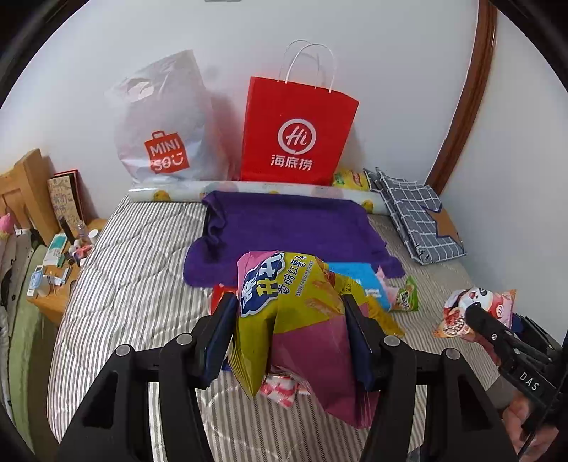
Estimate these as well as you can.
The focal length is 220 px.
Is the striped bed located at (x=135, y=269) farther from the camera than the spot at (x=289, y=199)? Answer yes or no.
No.
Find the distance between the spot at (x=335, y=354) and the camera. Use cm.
It's roughly 8.0 centimeters from the lens.
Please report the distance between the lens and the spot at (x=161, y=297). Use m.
Maybe 0.270 meters.
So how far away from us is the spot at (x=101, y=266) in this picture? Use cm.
Roughly 27.2 centimeters.
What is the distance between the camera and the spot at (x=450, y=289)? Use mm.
The spot at (x=450, y=289) sits about 399 millimeters away.
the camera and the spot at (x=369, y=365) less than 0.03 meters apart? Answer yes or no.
No.
